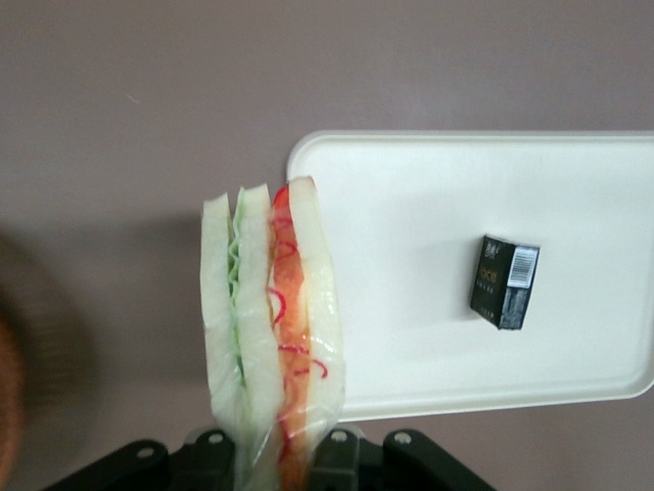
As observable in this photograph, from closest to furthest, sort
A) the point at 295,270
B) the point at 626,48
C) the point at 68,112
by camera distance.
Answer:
1. the point at 295,270
2. the point at 68,112
3. the point at 626,48

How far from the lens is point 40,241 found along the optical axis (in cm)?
33.1

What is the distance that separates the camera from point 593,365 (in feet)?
1.35

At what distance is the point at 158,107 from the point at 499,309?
326 millimetres

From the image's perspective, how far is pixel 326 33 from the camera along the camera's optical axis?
328mm

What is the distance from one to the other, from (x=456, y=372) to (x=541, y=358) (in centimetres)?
9.1

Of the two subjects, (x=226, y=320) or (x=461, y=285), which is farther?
(x=461, y=285)

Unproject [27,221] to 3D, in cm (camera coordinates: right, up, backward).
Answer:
(-25.1, 2.4, -32.7)

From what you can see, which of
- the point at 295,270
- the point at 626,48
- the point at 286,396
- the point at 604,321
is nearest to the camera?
the point at 286,396

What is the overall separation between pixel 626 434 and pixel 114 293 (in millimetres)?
546

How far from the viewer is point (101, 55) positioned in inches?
12.28

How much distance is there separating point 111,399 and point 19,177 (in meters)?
0.21

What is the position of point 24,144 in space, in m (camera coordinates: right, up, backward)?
(-0.246, 0.085, -0.317)

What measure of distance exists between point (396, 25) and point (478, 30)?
0.238 feet

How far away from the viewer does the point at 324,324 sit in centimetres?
12.9

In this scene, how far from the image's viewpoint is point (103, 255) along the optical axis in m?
0.34

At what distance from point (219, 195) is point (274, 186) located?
48 mm

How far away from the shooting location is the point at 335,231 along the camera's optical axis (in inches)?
14.01

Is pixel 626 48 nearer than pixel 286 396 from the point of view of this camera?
No

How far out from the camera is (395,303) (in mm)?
375

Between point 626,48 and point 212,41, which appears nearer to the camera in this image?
point 212,41

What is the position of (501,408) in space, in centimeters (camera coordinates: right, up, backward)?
(17.8, -16.4, -40.9)

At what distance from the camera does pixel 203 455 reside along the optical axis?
0.10m
